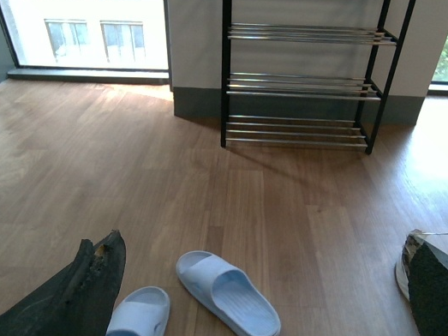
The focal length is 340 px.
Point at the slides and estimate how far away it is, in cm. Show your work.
Location: (228, 295)
Endpoints: (214, 314), (247, 276)
Span in the image = √((247 - 214)² + (314 - 276)²) = 50 px
Physical span ≈ 9.1 cm
Distance = focal length × physical span / span in the image = 340 × 9.1 / 50 = 61.9 cm
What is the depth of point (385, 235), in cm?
80.3
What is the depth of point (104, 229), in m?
0.808
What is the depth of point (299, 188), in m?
0.957
